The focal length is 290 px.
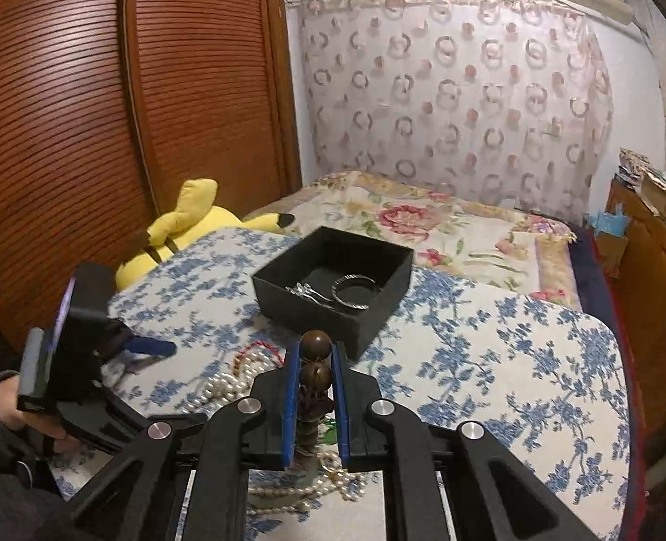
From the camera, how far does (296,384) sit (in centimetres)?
9.2

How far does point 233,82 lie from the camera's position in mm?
975

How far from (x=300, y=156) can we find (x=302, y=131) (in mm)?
217

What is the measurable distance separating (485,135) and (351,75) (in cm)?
105.8

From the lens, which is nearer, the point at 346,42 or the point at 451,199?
the point at 451,199

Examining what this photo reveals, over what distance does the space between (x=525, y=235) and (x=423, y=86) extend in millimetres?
1301

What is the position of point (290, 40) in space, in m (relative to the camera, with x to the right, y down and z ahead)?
(-0.305, -1.838, 1.770)

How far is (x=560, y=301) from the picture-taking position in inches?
26.58

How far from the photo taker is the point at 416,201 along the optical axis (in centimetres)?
131.7

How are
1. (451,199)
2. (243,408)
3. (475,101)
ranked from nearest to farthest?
(243,408) → (451,199) → (475,101)

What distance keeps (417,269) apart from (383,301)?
127 millimetres

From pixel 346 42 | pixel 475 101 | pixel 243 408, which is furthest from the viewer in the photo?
pixel 346 42

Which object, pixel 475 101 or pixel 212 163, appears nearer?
pixel 212 163

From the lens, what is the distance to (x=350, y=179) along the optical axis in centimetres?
144.1

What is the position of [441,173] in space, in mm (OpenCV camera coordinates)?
(796, -704, 1944)

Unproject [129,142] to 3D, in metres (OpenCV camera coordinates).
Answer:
(-0.651, -0.424, 0.708)

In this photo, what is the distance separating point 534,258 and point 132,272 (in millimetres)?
1250

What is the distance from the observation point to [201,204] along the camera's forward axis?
711 millimetres

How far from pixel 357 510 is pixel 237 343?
0.205m

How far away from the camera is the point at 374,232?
1063mm

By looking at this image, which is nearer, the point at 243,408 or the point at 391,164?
the point at 243,408

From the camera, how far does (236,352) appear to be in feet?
0.918

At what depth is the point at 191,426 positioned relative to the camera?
66 mm
